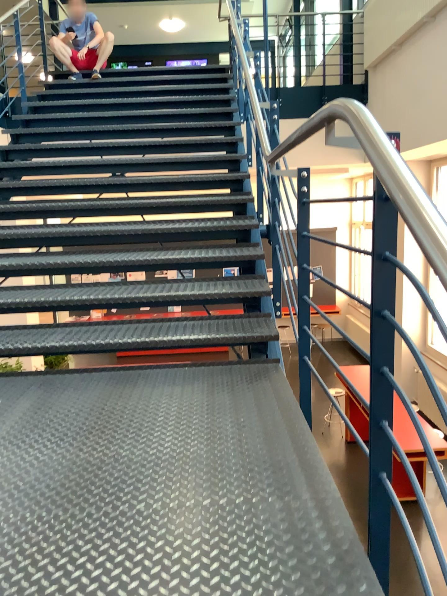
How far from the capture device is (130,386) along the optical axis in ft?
7.37

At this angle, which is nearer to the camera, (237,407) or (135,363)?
(237,407)

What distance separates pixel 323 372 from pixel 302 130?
0.88 metres

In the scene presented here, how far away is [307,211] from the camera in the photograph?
2.04m

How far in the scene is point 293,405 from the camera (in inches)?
81.8

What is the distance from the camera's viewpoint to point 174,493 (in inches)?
54.6

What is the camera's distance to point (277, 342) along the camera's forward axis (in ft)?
8.11

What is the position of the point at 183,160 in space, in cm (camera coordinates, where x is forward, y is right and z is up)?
(415, -32, 109)

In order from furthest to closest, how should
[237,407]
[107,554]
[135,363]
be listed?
1. [135,363]
2. [237,407]
3. [107,554]

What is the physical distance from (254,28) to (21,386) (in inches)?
108

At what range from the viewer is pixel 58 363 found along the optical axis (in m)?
2.47

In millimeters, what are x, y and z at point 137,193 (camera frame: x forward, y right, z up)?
(3756, -644, 742)

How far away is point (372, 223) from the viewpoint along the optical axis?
44.8 inches

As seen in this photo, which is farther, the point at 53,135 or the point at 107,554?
the point at 53,135

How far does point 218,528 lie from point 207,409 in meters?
0.75

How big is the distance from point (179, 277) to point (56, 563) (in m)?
1.98

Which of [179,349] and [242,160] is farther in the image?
[242,160]

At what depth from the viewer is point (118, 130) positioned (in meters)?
4.64

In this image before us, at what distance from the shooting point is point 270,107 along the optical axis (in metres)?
3.36

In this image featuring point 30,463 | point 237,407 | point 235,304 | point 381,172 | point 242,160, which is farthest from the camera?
point 242,160

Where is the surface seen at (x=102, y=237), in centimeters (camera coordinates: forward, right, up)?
(322, -78, 35)

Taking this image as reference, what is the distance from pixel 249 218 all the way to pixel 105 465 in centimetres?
227

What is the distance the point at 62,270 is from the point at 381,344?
2.27 metres
